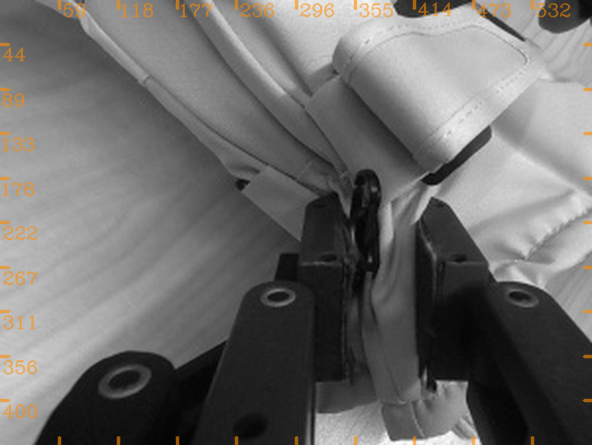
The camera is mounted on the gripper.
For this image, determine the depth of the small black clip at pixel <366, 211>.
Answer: roughly 9.0 cm
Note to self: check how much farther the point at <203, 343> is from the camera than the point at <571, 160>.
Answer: roughly 2.5 cm
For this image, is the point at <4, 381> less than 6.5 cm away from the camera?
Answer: nope
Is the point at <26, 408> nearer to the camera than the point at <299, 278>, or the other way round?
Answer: the point at <299, 278>
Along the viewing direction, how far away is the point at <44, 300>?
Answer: roughly 14.2 cm
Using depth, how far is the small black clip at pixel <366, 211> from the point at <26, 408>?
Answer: roughly 11.3 cm
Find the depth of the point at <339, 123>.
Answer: roughly 9.4 cm
